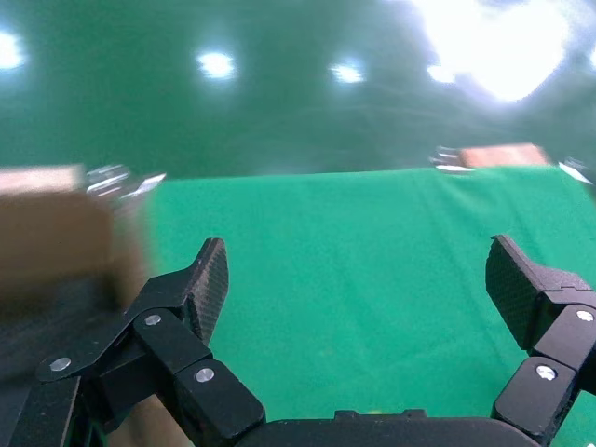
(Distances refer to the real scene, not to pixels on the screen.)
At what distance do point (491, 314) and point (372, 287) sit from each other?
22.2cm

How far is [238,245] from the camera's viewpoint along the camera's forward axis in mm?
521

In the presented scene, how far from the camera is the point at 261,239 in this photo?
532mm

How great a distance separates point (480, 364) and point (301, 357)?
28.8cm

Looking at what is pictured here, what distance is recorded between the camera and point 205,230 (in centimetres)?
51.4

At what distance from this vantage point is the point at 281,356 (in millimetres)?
490

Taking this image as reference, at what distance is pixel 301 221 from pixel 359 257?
0.099 meters

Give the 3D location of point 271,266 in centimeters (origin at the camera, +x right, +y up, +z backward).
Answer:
(-3.3, -5.6, -52.4)

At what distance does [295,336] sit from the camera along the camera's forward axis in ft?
1.651

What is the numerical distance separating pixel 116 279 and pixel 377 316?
1.080ft

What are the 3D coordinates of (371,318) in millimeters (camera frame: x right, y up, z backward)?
(101, -130, -549)

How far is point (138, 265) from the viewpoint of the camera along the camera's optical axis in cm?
47.3

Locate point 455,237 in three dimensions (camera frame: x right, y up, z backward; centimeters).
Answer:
(26.4, -2.3, -65.8)

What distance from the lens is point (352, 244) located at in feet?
1.899

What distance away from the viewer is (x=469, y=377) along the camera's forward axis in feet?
1.882

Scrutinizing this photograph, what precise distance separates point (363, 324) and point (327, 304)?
0.059 metres

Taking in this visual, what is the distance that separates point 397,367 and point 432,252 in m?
0.191

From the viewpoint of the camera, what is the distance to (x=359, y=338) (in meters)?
0.533
